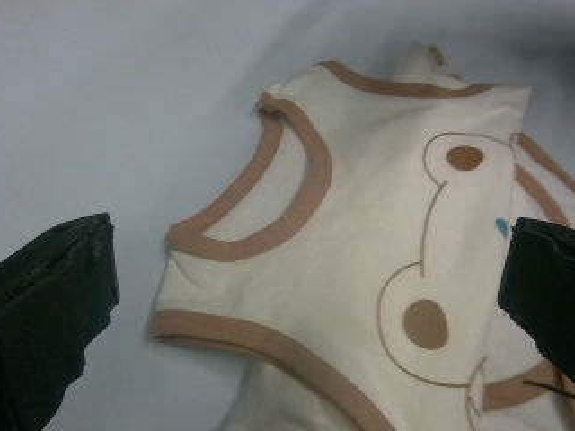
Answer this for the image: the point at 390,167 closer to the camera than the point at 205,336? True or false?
false

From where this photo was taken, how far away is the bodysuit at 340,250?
From the lens, the bodysuit at 340,250 is about 0.208 m away.

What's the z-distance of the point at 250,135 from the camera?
Looking through the camera, the point at 250,135 is about 0.252 m away.

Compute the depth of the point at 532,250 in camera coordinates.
The depth of the point at 532,250 is 0.079 m.

